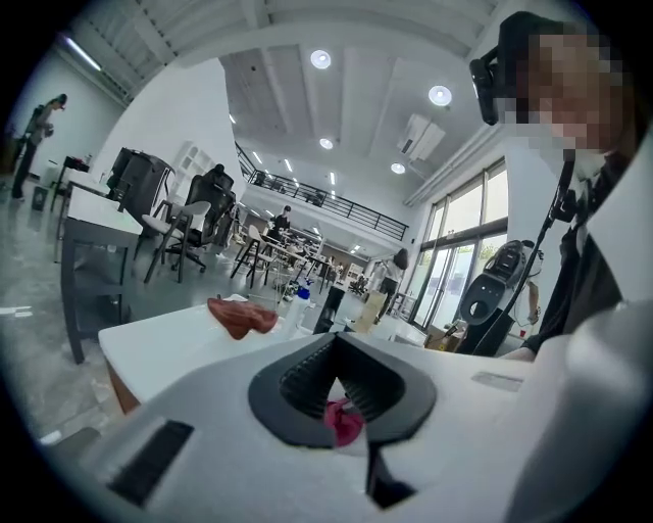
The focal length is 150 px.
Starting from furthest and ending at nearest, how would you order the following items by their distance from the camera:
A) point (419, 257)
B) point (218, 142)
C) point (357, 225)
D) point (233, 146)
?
point (357, 225)
point (419, 257)
point (233, 146)
point (218, 142)

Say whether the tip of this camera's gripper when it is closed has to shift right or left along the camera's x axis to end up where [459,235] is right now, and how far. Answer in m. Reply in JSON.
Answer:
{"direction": "right", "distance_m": 3.160}

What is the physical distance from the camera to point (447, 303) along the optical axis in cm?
296.5

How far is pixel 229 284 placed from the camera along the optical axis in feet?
5.325

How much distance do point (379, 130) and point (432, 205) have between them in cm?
336.5

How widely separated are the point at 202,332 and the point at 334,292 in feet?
1.025

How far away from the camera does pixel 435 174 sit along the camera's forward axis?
4028 mm

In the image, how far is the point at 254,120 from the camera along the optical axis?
5.301 meters

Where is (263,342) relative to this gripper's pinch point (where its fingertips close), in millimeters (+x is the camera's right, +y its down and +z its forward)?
(-167, 153, 210)

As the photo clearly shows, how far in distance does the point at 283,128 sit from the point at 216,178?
650.2cm

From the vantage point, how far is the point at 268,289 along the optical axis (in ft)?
7.079

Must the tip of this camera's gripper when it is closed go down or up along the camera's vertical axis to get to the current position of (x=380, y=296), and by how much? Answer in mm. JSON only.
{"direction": "down", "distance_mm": 72}

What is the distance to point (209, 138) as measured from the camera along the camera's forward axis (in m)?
2.376

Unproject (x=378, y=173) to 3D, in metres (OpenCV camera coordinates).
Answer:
(2.001, -3.509, 5.929)

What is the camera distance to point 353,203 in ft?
20.519

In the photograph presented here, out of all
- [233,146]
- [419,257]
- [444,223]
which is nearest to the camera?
[233,146]

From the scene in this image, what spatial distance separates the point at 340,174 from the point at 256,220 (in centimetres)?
440.5

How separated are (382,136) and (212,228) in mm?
5781

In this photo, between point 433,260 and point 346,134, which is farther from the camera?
point 346,134

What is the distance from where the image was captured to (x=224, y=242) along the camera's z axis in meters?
3.582

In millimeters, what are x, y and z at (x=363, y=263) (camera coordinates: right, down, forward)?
(1581, 347, 7273)

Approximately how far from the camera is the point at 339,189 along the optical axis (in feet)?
20.965

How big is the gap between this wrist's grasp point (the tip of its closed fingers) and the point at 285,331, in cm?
31.8

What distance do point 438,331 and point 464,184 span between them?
4317 mm

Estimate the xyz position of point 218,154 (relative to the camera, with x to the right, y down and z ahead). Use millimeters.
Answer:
(-2724, -2463, 2855)

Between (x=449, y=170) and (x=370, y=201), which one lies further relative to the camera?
(x=370, y=201)

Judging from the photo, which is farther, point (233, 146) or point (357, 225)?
point (357, 225)
